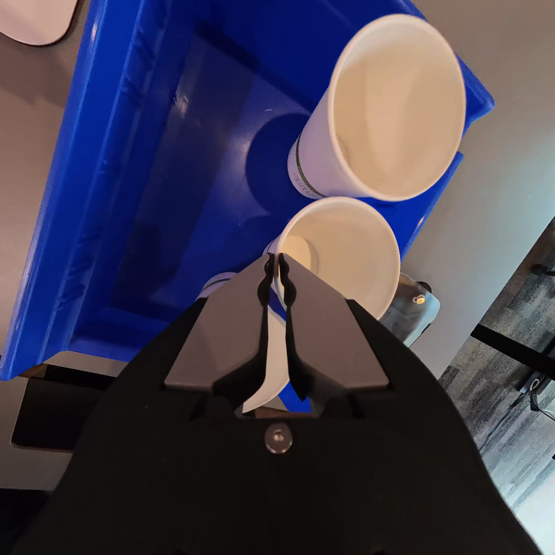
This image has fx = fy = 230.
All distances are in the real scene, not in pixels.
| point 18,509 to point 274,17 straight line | 777 mm |
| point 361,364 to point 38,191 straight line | 273 mm |
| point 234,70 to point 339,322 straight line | 228 mm |
